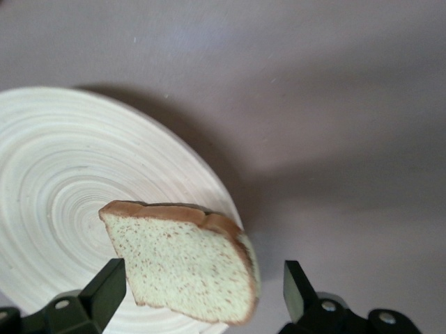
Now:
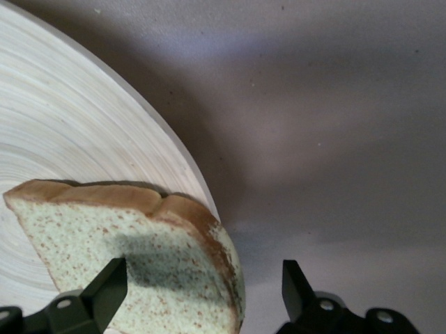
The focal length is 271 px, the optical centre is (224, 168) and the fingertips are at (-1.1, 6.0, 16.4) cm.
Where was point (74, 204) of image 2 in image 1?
[149, 218]
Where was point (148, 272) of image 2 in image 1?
[196, 263]
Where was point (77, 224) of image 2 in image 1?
[149, 231]
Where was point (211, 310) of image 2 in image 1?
[237, 289]
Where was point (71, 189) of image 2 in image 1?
[144, 208]
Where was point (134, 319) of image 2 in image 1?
[182, 299]
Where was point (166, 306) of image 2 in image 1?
[207, 288]
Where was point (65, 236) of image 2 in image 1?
[139, 239]
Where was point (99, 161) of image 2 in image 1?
[163, 189]
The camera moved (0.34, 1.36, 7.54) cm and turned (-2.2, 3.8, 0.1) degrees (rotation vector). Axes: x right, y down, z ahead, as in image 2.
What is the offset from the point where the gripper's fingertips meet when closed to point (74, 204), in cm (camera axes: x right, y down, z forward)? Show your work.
In image 1: (149, 218)
Lens distortion: small
Corrected for the turn = (149, 218) rotated by (2.2, -3.8, -0.1) degrees = (130, 208)
Shift in x = 130 - 74 = 56 px
Pixels from centre = 130 - 224 = -94 px
Depth = (focal length * move right - pixels from centre * move ahead) / shift = (271 * 0.34 - (-94) * 7.54) / 56 = (92.14 - (-708.76)) / 56 = 800.9 / 56 = 14.3 cm
Right of the camera = (x - centre x) * depth / focal length = (74 - 224) * 14.3 / 271 = -7.9 cm
Down from the camera = (y - centre y) * depth / focal length = (204 - 168) * 14.3 / 271 = 1.9 cm
Offset = (right, down, depth) - fingertips = (-7.9, 1.9, 14.3) - (-1.1, 6.0, 16.4) = (-6.8, -4.1, -2.1) cm
Would closing now pinch that exact spot? no
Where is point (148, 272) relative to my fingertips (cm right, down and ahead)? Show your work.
In image 1: (196, 263)
Lens distortion: small
Corrected for the turn = (196, 263) rotated by (2.2, -3.8, -0.1) degrees = (178, 252)
Shift in x = 178 - 148 = 30 px
Pixels from centre = 178 - 224 = -46 px
Depth = (focal length * move right - pixels from centre * move ahead) / shift = (271 * 0.34 - (-46) * 7.54) / 30 = (92.14 - (-346.84)) / 30 = 438.98 / 30 = 14.6 cm
Right of the camera = (x - centre x) * depth / focal length = (148 - 224) * 14.6 / 271 = -4.1 cm
Down from the camera = (y - centre y) * depth / focal length = (272 - 168) * 14.6 / 271 = 5.6 cm
Offset = (right, down, depth) - fingertips = (-4.1, 5.6, 14.6) - (-1.1, 6.0, 16.4) = (-3.0, -0.4, -1.8) cm
Would closing now pinch that exact spot? maybe
